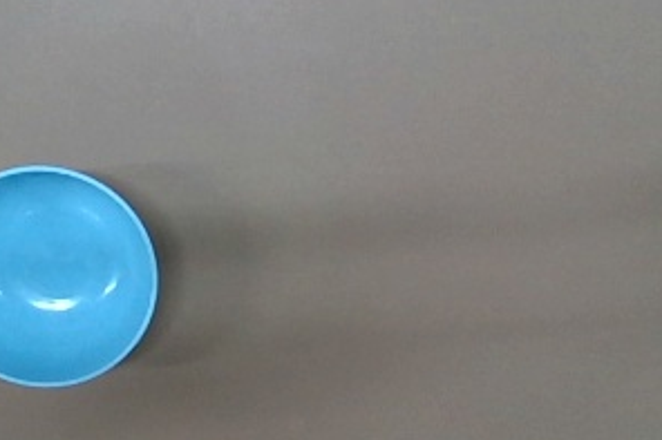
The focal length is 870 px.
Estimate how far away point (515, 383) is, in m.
0.594
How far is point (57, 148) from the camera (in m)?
0.547
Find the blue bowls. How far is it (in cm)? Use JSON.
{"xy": [43, 278], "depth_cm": 55.0}
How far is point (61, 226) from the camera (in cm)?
54.3
